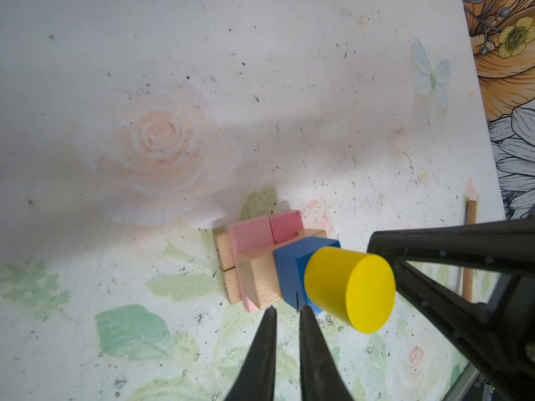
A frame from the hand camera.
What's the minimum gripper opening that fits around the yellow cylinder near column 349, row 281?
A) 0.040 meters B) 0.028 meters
B
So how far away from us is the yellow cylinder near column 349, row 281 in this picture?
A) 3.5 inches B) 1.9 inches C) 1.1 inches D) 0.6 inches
A
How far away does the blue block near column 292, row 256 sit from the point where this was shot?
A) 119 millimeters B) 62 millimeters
A
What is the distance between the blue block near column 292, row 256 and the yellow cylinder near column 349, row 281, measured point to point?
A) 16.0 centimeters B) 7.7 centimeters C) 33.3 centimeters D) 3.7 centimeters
D
